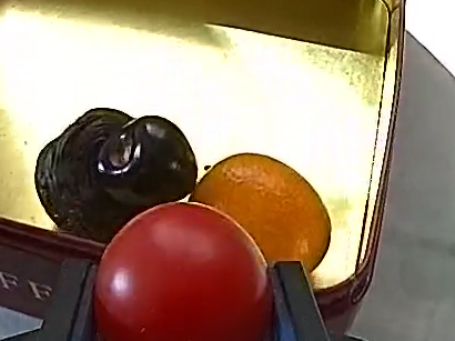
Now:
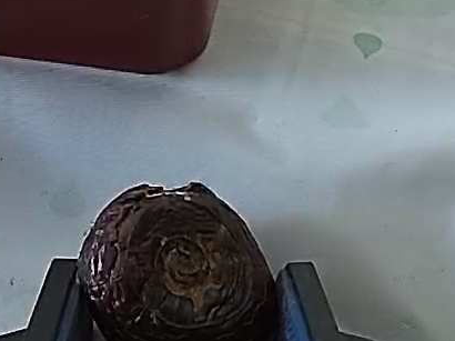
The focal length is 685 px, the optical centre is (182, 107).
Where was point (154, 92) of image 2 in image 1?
out of view
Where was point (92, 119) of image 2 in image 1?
out of view
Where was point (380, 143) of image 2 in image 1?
out of view
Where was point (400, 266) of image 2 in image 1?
out of view
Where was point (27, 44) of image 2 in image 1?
out of view
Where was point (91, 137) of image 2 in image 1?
out of view
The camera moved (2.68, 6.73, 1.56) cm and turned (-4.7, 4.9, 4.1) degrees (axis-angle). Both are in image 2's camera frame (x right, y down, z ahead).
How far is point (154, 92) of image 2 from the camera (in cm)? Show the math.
Same point in image 1: out of view, so can't triangulate
Depth by eye ≈ 16.2 cm
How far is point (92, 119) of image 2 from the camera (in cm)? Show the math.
Same point in image 1: out of view, so can't triangulate
Depth by eye ≈ 15.7 cm
